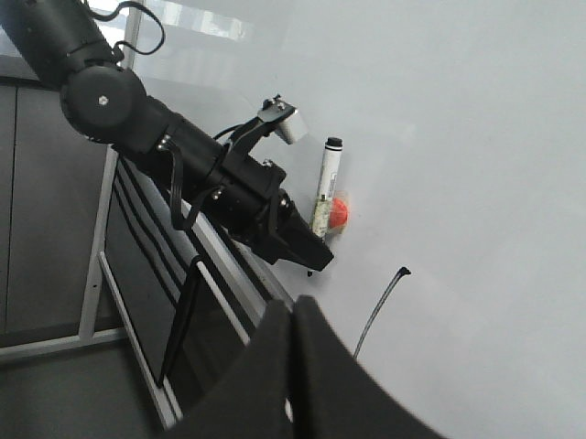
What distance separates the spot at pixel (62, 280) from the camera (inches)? 41.9 in
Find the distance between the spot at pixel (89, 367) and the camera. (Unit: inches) 47.4 in
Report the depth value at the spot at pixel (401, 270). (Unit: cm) 36.0 cm
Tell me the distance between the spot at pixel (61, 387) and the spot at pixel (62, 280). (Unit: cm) 29.2 cm
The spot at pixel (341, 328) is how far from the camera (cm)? 41.7 cm
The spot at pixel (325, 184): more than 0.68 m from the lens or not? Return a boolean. False
